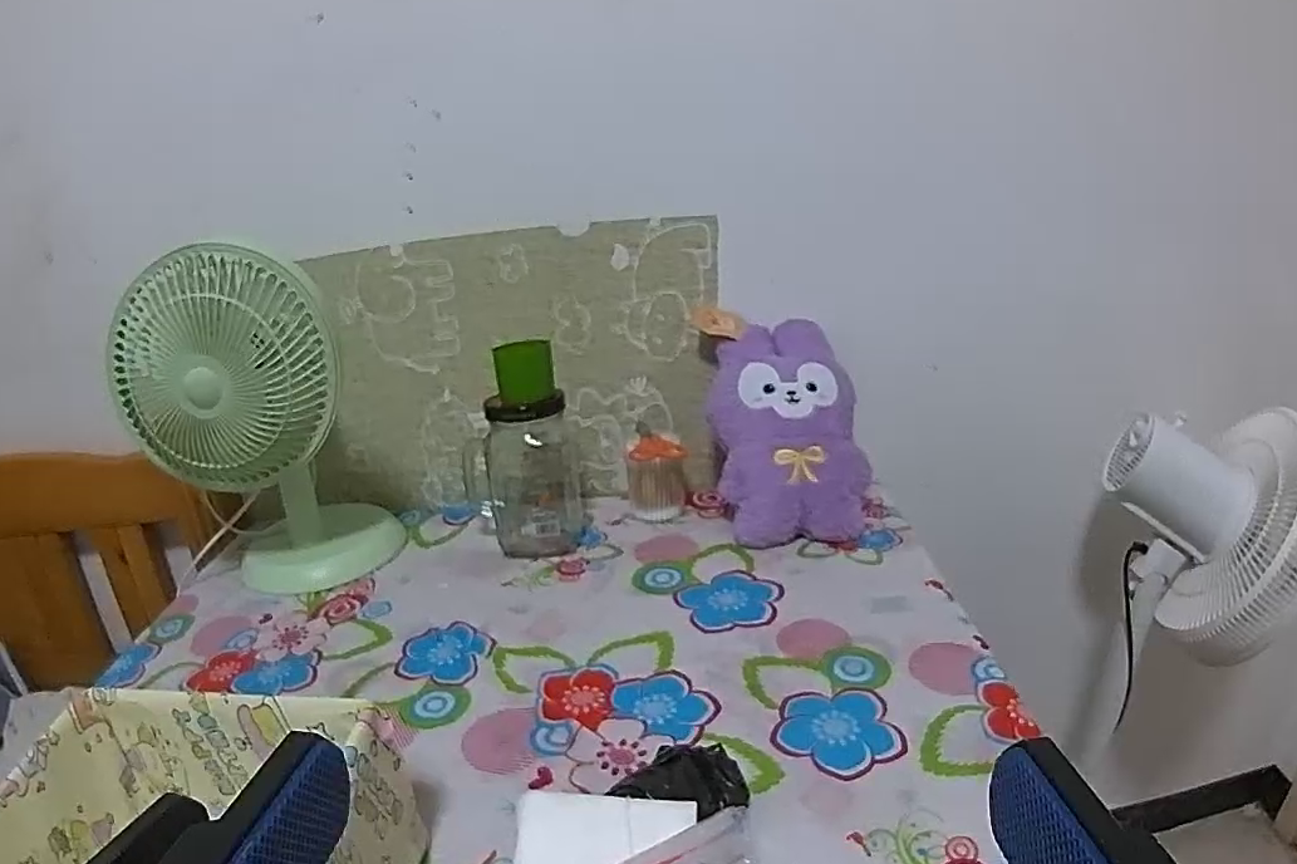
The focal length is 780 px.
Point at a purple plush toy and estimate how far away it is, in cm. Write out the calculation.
Pixel: (782, 401)
Edge pixels: (722, 445), (852, 425)
Size in the image = sqrt((852 - 722)^2 + (445 - 425)^2) = 132 px
Physical size ≈ 12.2 cm
Distance = focal length * physical size / size in the image = 780 * 12.2 / 132 = 72.1 cm
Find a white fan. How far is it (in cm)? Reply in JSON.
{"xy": [1249, 519], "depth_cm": 62.5}
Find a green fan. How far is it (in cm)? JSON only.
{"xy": [224, 354], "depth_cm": 52.5}
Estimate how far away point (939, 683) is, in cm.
48.3
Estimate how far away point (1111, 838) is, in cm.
8.0
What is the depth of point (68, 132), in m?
0.62
